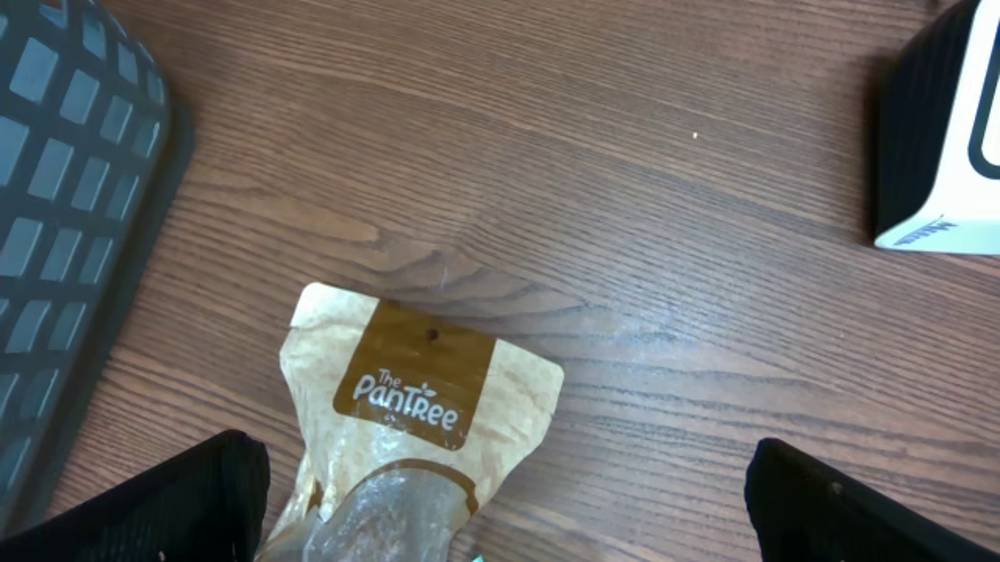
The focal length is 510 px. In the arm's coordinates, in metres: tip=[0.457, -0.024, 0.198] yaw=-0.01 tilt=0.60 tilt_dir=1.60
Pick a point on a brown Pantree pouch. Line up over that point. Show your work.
Brown Pantree pouch: pixel (425, 398)
Spot straight below the gripper: (508, 394)
Gap right in the picture ≈ -0.040 m
Gap up in the picture ≈ -0.001 m
Picture right, in the arm's axes = (cos(yaw), sin(yaw)) = (cos(-0.01), sin(-0.01)) = (1.000, -0.010)
Picture up, in the arm's axes = (-sin(yaw), cos(yaw)) = (0.010, 1.000)
Move = gap right × picture right + gap up × picture up = -0.040 × (1.000, -0.010) + (-0.001) × (0.010, 1.000) = (-0.040, -0.001) m
Target = tip + move = (0.457, -0.024) + (-0.040, -0.001) = (0.417, -0.025) m
Length of the move = √((-0.040)² + (-0.001)²) = 0.040 m
Already lined up (within 0.02 m)? 0.040 ≥ 0.02, so no
